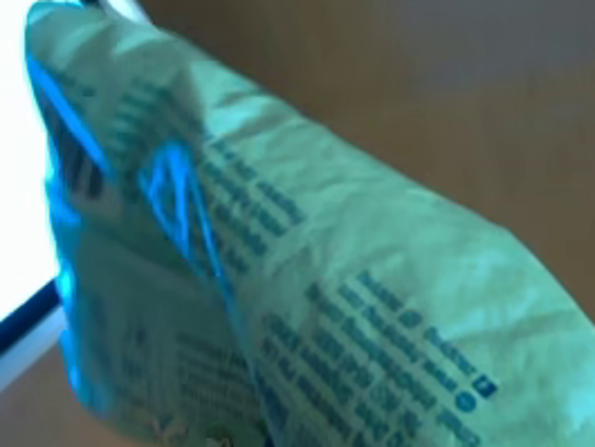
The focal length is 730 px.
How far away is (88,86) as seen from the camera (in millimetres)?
102

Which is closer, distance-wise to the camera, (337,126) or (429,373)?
(429,373)

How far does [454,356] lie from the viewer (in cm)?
6.6

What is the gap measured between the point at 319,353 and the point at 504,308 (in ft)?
0.06

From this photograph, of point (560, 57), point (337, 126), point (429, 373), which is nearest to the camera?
point (429, 373)

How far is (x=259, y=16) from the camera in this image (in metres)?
0.26

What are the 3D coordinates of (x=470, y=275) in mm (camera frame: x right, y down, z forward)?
(18, 5, 73)

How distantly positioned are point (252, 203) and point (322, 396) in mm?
22

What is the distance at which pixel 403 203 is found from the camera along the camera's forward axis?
7.9cm

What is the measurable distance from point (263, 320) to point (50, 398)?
196 millimetres

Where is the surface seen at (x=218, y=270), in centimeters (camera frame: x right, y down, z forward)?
(-0.8, 0.5, 8.3)

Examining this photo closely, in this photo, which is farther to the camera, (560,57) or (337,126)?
(337,126)

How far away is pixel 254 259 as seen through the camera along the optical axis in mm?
78

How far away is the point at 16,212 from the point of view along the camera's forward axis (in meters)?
0.17

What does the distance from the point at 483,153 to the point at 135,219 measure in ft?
0.53

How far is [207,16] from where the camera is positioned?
0.27 m

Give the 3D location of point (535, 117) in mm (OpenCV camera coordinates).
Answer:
(76, -33, 222)

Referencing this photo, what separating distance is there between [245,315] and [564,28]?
0.533 feet

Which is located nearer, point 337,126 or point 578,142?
point 578,142

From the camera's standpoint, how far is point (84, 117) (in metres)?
0.10

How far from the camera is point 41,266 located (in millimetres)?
176

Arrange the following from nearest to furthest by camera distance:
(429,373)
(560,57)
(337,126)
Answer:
(429,373), (560,57), (337,126)
